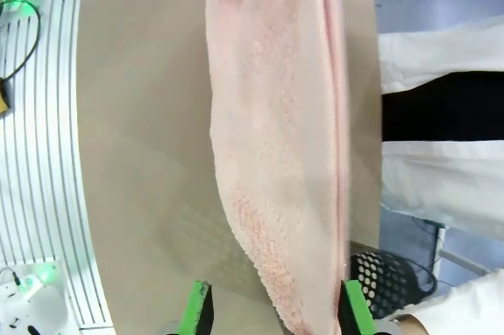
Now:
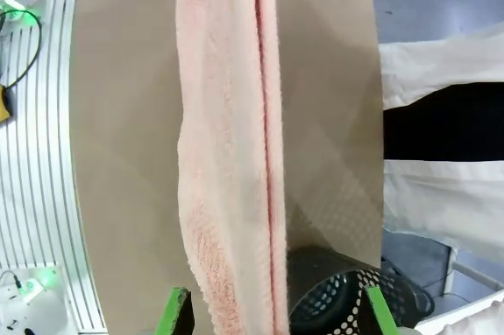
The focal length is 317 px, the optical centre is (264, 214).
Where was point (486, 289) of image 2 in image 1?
[473, 275]
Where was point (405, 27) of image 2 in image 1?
[392, 20]
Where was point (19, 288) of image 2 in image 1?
[18, 285]
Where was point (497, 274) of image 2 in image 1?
[483, 260]
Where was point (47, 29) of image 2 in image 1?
[46, 19]
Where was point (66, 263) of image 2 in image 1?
[66, 258]
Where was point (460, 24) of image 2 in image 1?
[446, 18]
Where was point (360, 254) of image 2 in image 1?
[360, 239]
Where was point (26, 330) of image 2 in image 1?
[29, 327]
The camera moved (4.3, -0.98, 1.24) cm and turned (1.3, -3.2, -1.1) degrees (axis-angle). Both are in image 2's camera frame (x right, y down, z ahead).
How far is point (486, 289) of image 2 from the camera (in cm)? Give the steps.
Same point in image 1: (473, 275)
Lens distortion: too large to triangulate
Depth by eye ≈ 195.0 cm
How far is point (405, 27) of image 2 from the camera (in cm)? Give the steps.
Same point in image 1: (392, 20)
Lens distortion: too large to triangulate
Depth by eye ≈ 147.1 cm
